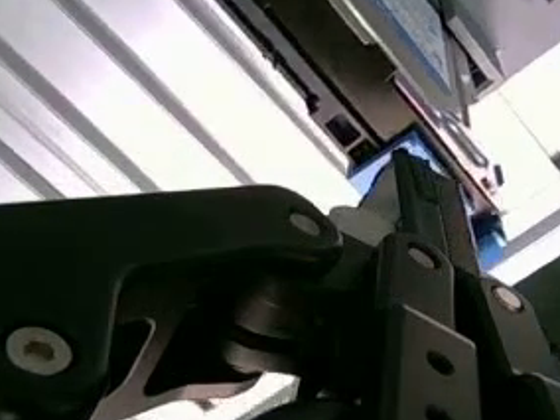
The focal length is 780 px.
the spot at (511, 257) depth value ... 37.9cm
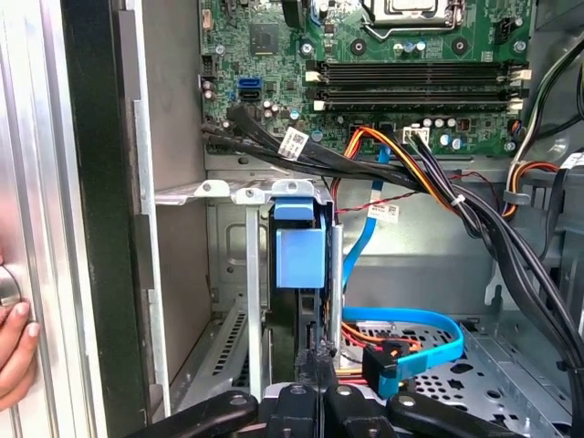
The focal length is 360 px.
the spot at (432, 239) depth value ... 31.1cm
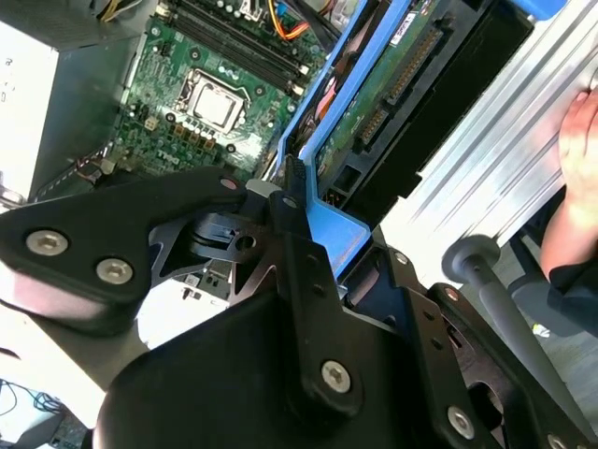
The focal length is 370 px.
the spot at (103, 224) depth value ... 7.7cm
